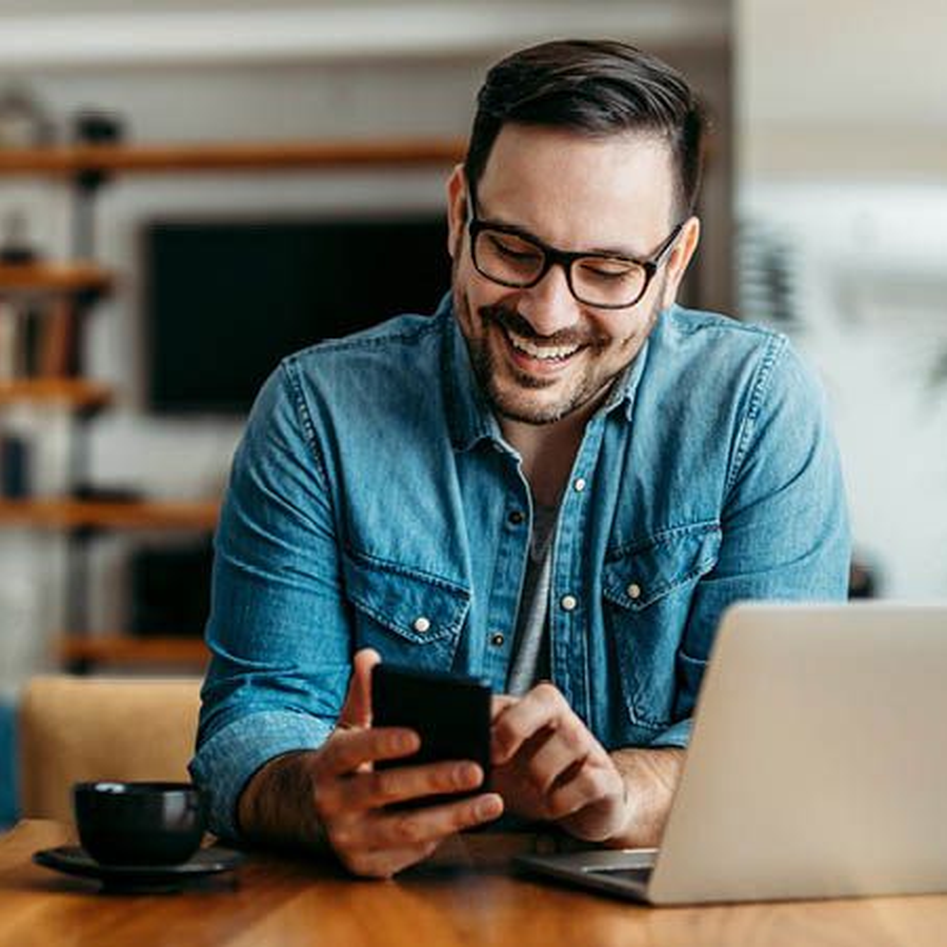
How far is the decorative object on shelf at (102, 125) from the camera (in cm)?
618.0
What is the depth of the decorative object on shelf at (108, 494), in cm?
607.8
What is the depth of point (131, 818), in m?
1.168
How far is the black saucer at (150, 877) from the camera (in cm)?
117.5
